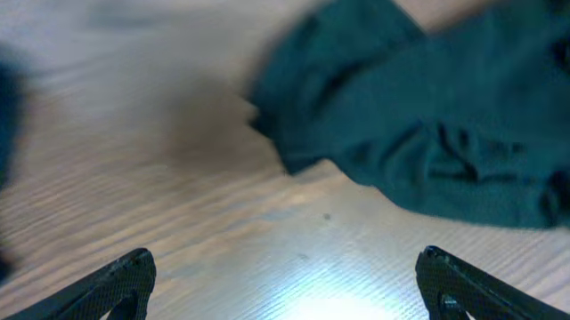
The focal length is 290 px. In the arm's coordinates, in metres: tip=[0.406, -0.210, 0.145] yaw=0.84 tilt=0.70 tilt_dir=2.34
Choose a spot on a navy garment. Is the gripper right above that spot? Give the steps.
Navy garment: at (432, 111)
Going straight down, the gripper lands at: (273, 244)
Error right in the picture ≈ 0.138 m
Error up in the picture ≈ 0.116 m
Picture right, in the arm's axes = (cos(yaw), sin(yaw)) = (cos(0.84), sin(0.84)) = (0.667, 0.745)
Picture up, in the arm's axes = (-sin(yaw), cos(yaw)) = (-0.745, 0.667)
Move = error right × picture right + error up × picture up = 0.138 × (0.667, 0.745) + 0.116 × (-0.745, 0.667) = (0.006, 0.180) m
Target = tip + move = (0.406, -0.210) + (0.006, 0.180) = (0.412, -0.030) m
Length of the move = √(0.006² + 0.180²) = 0.180 m
Lined up (within 0.02 m)? 0.180 ≥ 0.02, so no
